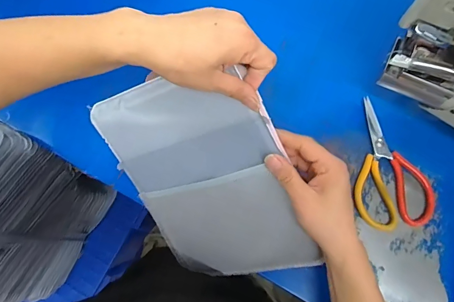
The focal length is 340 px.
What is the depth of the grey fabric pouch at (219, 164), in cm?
43.4
